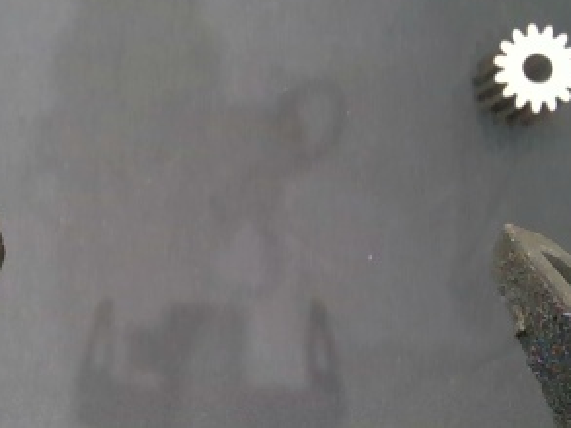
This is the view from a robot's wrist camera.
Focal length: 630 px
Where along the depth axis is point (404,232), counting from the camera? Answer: 0.341 meters
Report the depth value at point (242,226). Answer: 0.329 meters
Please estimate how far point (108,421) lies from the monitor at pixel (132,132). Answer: This photo doesn't show any monitor.
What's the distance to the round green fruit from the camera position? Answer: I can't tell, because I don't see any round green fruit.
